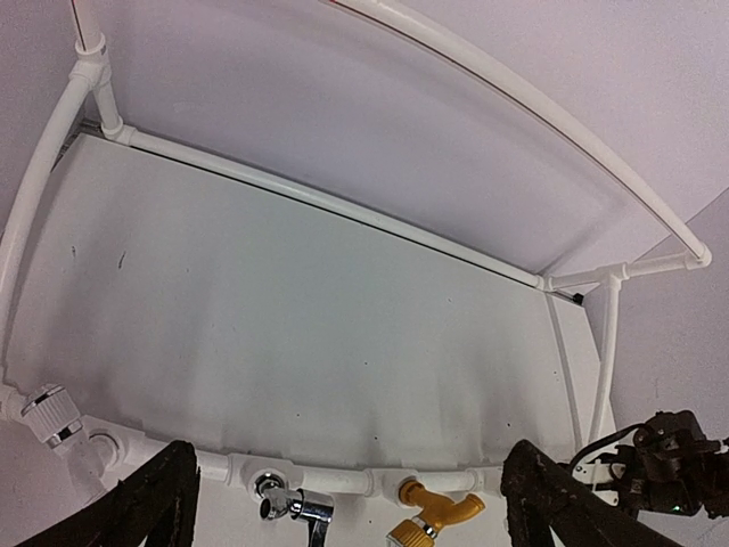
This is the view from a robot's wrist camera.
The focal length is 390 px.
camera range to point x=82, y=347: 330 millimeters.
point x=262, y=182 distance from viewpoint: 572 millimeters.
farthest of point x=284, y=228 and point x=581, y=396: Point x=581, y=396.
